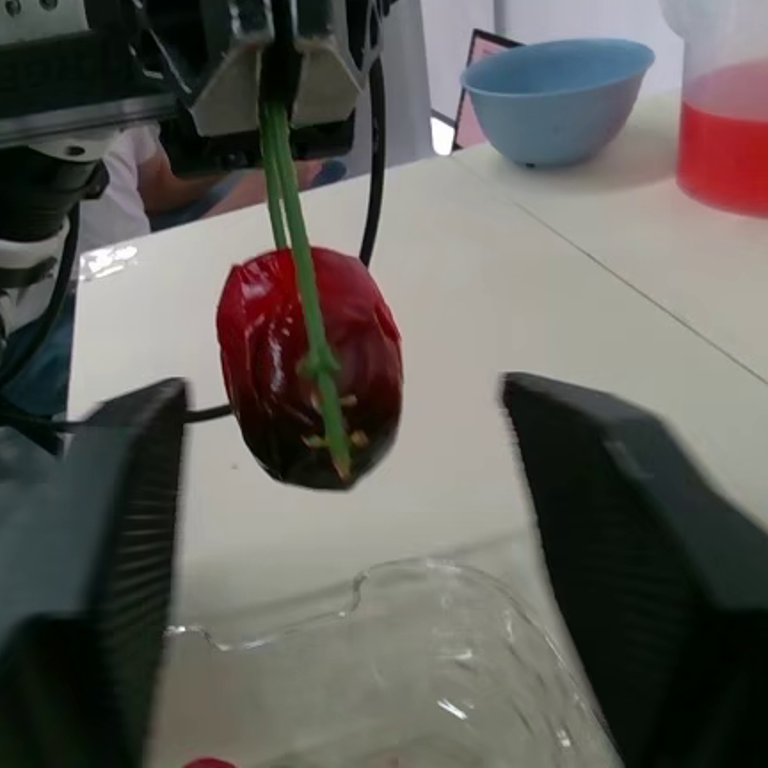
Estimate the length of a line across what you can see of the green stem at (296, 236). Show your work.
True size ~ 4.8 cm
Edges: (269, 103), (346, 477)
Apparent size = sqrt((346 - 269)**2 + (477 - 103)**2) = 382 px
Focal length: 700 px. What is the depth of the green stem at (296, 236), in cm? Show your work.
Depth = focal length * true size / apparent size = 700 * 4.8 / 382 = 8.8 cm
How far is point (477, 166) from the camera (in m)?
0.682
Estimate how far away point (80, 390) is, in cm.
49.8
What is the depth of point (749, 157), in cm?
49.3
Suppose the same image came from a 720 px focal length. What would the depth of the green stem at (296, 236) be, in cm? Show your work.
Depth = focal length * true size / apparent size = 720 * 4.8 / 382 = 9.0 cm
